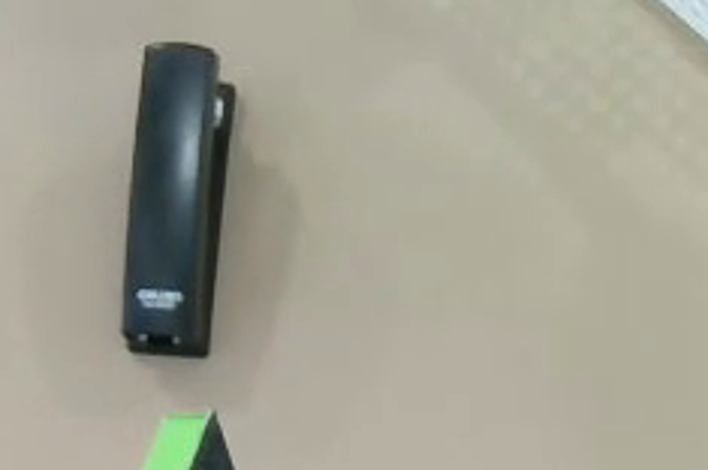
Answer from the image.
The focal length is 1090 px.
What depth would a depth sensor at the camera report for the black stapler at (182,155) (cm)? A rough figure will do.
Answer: 40
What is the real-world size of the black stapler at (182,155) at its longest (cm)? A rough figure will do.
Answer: 12
